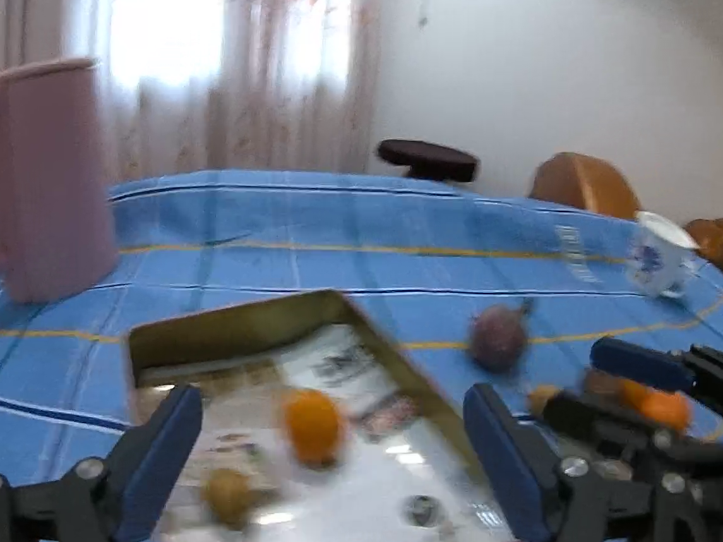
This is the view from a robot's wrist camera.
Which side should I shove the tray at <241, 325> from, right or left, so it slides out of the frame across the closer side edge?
right
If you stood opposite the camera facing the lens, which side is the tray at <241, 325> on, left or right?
right
